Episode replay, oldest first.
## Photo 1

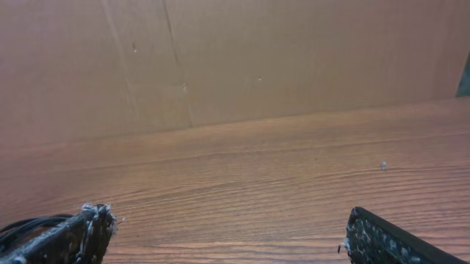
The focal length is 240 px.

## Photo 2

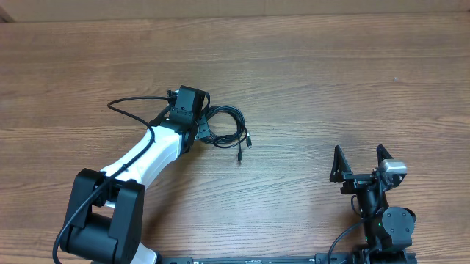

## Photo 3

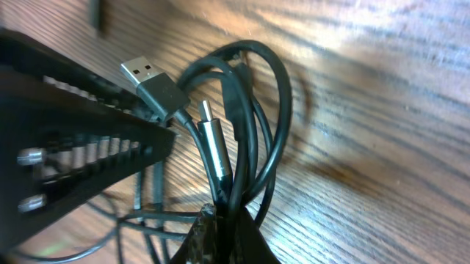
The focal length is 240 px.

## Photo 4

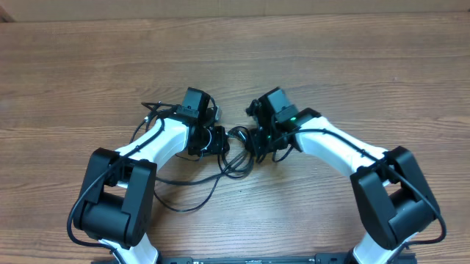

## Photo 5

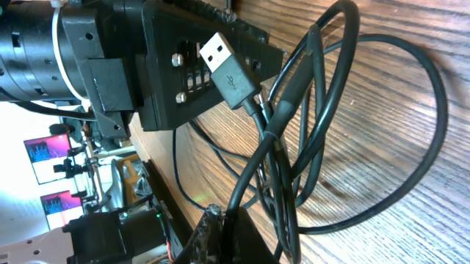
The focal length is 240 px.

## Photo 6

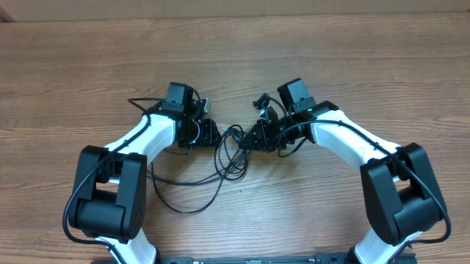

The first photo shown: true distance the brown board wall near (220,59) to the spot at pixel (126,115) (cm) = 29.9
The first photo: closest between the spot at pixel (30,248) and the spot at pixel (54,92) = spot at pixel (30,248)
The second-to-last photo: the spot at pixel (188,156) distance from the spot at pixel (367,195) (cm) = 25.3
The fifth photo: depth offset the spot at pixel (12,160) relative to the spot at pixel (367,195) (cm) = 229.1
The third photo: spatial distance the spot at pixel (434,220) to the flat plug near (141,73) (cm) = 13.3
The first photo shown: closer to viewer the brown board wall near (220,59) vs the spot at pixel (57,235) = spot at pixel (57,235)
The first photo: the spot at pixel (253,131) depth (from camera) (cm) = 56.8
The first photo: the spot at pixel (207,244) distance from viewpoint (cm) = 30.3
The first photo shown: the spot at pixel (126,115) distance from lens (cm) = 64.5
